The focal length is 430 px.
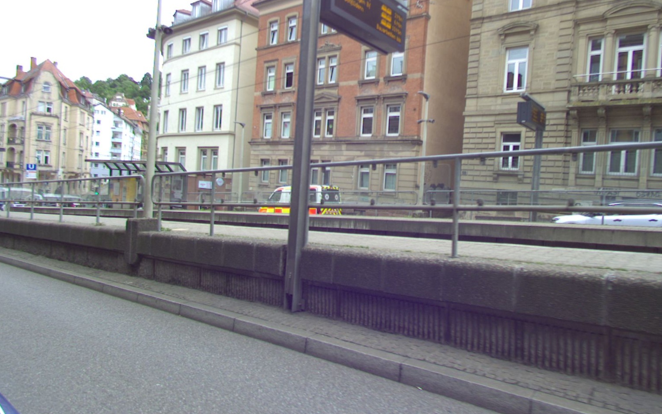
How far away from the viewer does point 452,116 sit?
28037 mm

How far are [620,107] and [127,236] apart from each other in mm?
20046

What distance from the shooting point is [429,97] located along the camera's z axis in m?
14.5

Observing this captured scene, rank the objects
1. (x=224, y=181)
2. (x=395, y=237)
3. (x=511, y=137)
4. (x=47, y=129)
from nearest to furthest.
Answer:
(x=395, y=237)
(x=511, y=137)
(x=224, y=181)
(x=47, y=129)

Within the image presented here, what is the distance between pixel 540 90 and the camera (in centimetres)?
2036

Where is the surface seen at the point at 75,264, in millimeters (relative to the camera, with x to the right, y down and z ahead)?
(-4855, 1043, 8412)

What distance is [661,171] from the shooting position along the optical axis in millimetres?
17996

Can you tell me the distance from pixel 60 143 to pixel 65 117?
15.1 ft

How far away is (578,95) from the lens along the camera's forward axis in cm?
1880

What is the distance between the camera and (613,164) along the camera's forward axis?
19.1 meters

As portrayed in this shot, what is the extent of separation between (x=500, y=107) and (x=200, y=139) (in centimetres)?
2576

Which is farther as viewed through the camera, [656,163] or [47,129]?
[47,129]

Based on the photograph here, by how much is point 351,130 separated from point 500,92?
9430 millimetres

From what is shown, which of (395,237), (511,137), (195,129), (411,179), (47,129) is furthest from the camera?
(47,129)

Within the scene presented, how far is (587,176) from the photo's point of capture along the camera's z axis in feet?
63.5

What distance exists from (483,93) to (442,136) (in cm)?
515

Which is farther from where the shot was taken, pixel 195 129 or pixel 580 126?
pixel 195 129

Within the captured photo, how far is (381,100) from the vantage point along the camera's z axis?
26066 millimetres

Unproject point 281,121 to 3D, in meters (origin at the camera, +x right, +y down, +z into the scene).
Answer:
(-3.65, -6.12, 31.72)

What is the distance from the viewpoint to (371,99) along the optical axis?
26515 mm

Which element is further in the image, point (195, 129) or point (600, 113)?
point (195, 129)

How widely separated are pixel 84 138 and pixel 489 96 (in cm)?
7579

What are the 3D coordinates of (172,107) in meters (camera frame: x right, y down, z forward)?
(-14.90, -9.12, 40.69)
